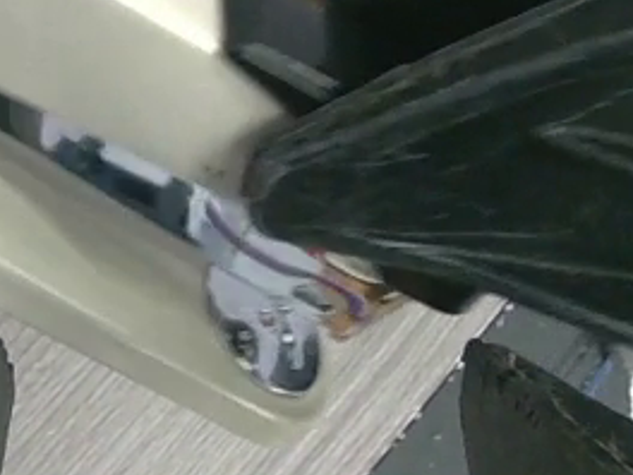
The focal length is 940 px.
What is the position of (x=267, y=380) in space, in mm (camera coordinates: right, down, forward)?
(-8, 23, 149)

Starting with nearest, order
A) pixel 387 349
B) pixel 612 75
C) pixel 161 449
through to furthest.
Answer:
pixel 612 75
pixel 161 449
pixel 387 349

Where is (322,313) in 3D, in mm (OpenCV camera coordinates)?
(1, 12, 148)

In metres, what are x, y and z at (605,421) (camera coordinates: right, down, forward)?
(0.032, 0.020, 0.107)

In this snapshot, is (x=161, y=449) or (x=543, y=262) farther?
(x=161, y=449)

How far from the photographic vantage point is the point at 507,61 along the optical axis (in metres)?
0.11

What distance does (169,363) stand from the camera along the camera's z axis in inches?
5.48

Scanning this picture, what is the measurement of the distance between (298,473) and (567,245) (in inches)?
8.44

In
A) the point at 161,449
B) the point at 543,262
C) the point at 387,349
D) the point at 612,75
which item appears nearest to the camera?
the point at 612,75

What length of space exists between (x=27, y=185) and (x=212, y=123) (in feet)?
0.10

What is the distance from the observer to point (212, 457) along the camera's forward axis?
30.0 cm

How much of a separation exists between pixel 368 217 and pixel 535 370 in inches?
1.21

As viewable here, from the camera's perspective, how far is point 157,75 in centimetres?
11.1

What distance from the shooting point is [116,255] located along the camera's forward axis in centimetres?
13.7

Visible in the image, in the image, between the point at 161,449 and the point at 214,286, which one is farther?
the point at 161,449

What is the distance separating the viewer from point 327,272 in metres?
0.15

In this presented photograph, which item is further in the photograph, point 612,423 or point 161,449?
point 161,449

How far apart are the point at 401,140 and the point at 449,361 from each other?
0.26m

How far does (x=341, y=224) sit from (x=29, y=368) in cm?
17.1

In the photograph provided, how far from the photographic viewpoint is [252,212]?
0.393 feet

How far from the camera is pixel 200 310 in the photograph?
0.472 feet

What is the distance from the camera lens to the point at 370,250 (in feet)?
0.40
